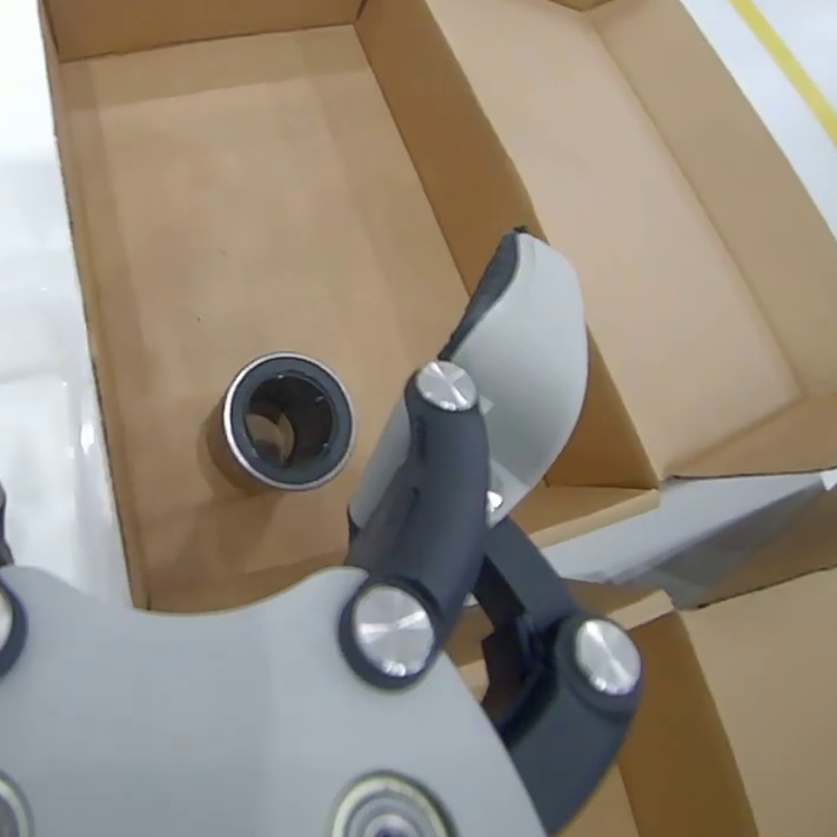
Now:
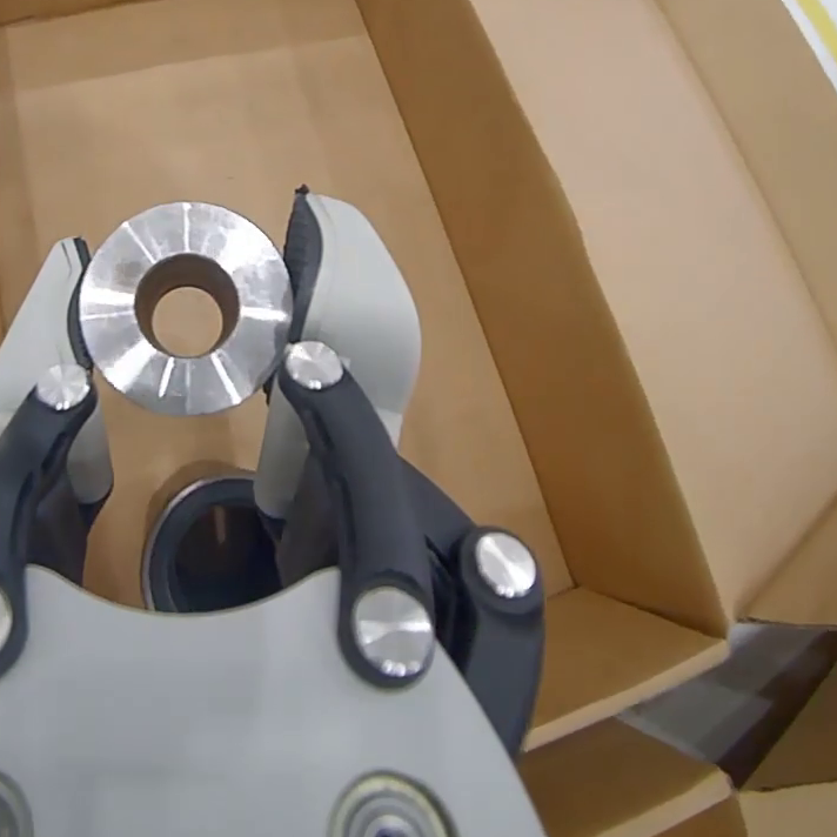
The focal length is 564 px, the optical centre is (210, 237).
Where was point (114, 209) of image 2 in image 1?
[176, 196]
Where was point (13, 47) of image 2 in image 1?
[96, 75]
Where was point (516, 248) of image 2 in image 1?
[488, 221]
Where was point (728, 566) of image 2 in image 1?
[655, 441]
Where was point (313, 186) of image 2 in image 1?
[331, 182]
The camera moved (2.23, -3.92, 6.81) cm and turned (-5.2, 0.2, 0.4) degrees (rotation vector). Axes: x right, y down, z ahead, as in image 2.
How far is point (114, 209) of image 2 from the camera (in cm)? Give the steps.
Same point in image 1: (176, 196)
Lens distortion: small
Corrected for the turn = (176, 196) rotated by (5.2, -0.2, -0.4) degrees = (173, 144)
Parallax in y = 144 − 209 = -65 px
Pixels from centre = 144 − 237 = -93 px
Depth = (focal length × move down − pixels from centre × move ahead) / parallax = (564 × (-3.92) − (-93) × 6.81) / (-65) = (-2210.88 − (-633.33)) / (-65) = -1577.55 / (-65) = 24.3 cm
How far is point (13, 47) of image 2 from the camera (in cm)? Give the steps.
Same point in image 1: (96, 75)
Lens distortion: small
Corrected for the turn = (96, 75) rotated by (5.2, -0.2, -0.4) degrees = (89, 19)
Parallax in x = 89 − 13 = 76 px
Pixels from centre = 89 − 210 = -121 px
Depth = (focal length × move right − pixels from centre × move ahead) / parallax = (564 × 2.23 − (-121) × 6.81) / 76 = (1257.72 − (-824.01)) / 76 = 2081.73 / 76 = 27.4 cm
